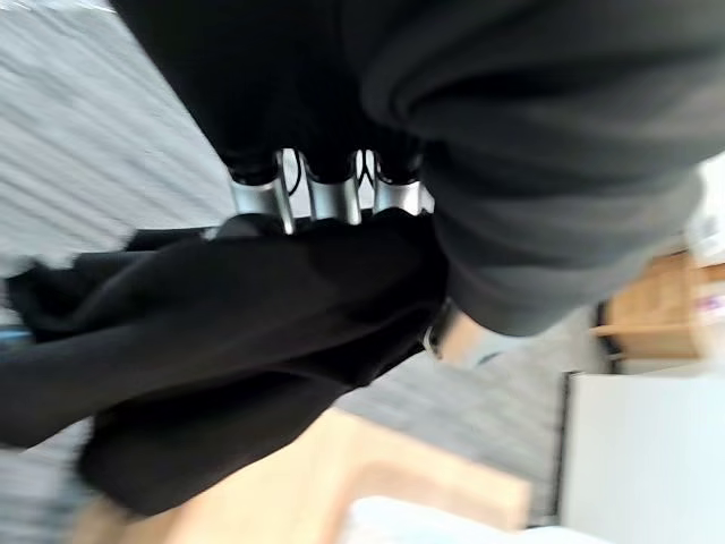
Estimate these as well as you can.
I want to know how far the surface at (472,333) is from the camera.
roughly 9.5 cm
In this picture, how far from the camera is the surface at (128,379)?
roughly 8.5 cm
Now determine: the surface at (265,334) or the surface at (288,62), which is farther from the camera?
the surface at (265,334)
Can you tell how far the surface at (370,283) is from the camera?
roughly 9.2 cm
Distance from camera to the surface at (211,340): does it exceed 5 cm? Reply YES or NO.
YES
What's the camera depth reading for the surface at (492,334)?
roughly 9.2 cm
Not the pixel distance, the real one: how far is the surface at (492,334) from the surface at (265,334)?
roughly 6.1 cm
